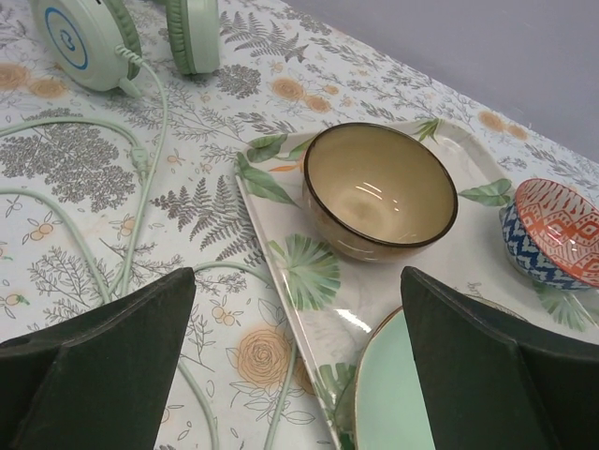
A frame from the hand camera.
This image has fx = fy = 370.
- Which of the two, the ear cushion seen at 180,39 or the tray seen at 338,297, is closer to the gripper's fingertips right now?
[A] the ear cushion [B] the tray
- B
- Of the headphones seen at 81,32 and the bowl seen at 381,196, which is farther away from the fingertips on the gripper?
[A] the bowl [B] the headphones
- B
